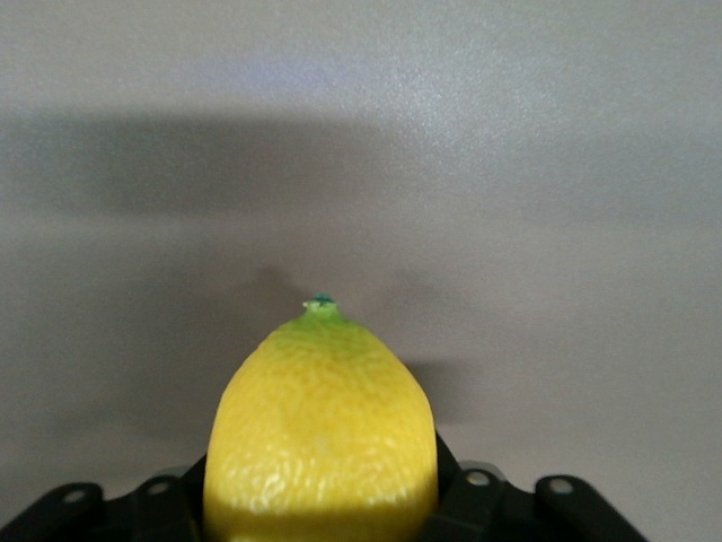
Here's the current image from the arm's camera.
1. Now find how far point [151, 137] is from point [698, 138]. I need it in inches. Number only.
7.2
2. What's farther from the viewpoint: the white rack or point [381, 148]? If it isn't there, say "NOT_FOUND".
NOT_FOUND
